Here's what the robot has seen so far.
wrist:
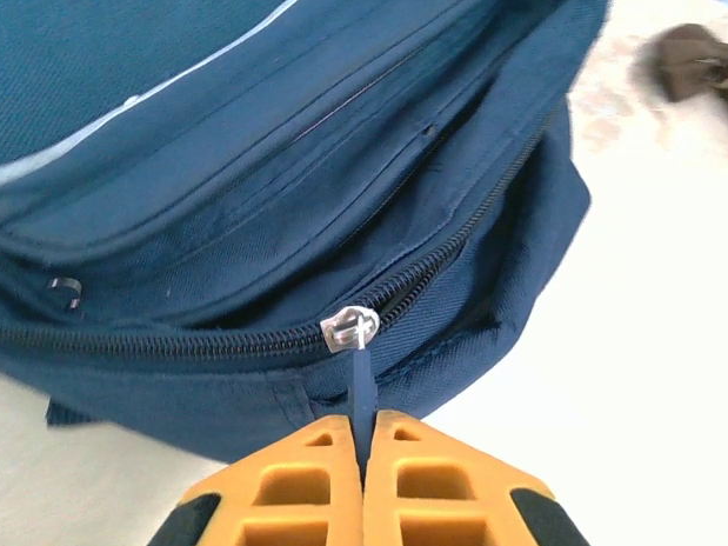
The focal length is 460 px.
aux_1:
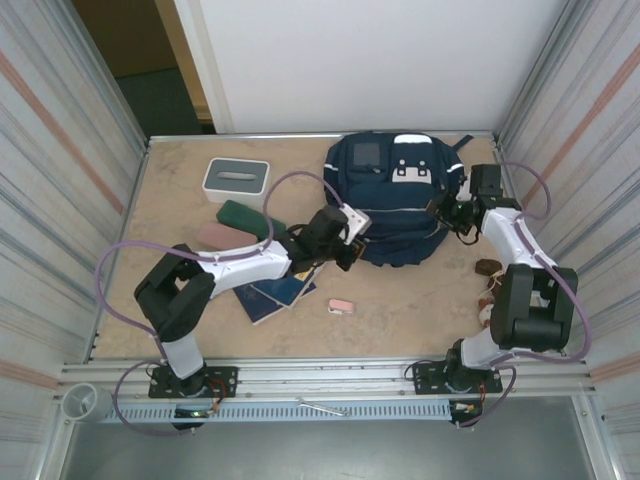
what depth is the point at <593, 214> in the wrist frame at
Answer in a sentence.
The point at <593, 214> in the wrist frame sits about 25.8 centimeters away.
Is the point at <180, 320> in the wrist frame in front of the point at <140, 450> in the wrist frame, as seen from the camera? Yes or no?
Yes
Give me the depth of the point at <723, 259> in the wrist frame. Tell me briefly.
Looks like 26.1 centimeters.
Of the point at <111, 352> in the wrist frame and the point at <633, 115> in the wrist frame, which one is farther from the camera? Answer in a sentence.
The point at <633, 115> in the wrist frame is the farther one.
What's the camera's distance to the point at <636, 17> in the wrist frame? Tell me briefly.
Looks like 33.6 centimeters.
